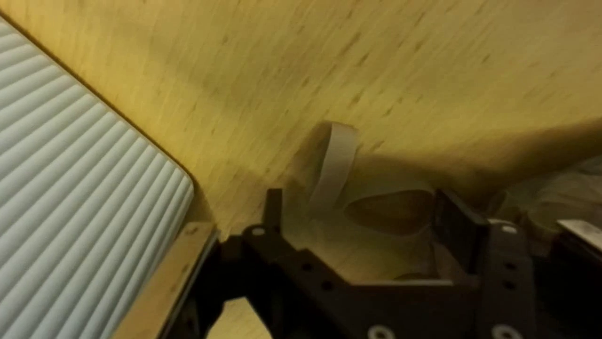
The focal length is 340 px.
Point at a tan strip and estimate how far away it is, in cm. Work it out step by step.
Location: (335, 165)
Edge pixels: (321, 167), (348, 175)
Size in the image = √((348 - 321)² + (175 - 167)²) = 28 px
True size ≈ 1.4 cm
Depth = focal length · true size / size in the image = 340 · 1.4 / 28 = 17.0 cm
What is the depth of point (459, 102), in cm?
15.3
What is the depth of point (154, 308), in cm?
8.3
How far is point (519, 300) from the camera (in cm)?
7.7
